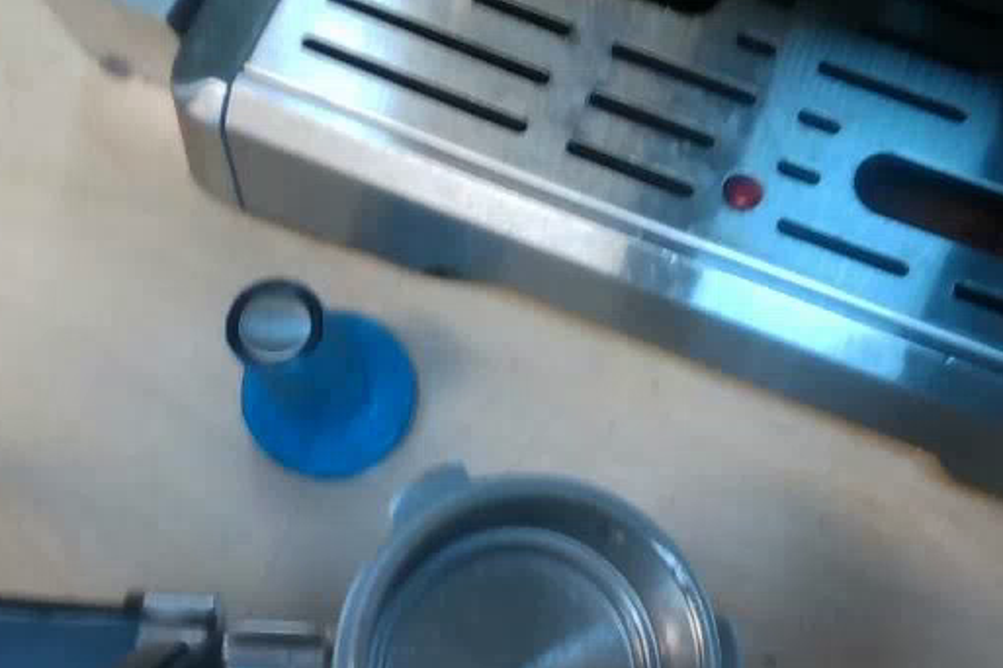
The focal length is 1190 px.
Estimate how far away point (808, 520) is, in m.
0.35
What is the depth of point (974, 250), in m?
0.31
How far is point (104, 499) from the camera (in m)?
0.35
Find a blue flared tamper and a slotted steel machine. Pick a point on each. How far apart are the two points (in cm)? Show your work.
Blue flared tamper: pixel (327, 401), depth ~ 32.2 cm
Slotted steel machine: pixel (751, 190), depth ~ 31.8 cm
Gap in the image plane ~ 12.7 cm
Depth gap = 32.2 - 31.8 = 0.4 cm
Total distance = sqrt(gap in the image plane**2 + depth gap**2) = sqrt(12.7**2 + 0.4**2) = 12.7 cm
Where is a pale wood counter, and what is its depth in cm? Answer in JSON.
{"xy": [88, 385], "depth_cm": 36.0}
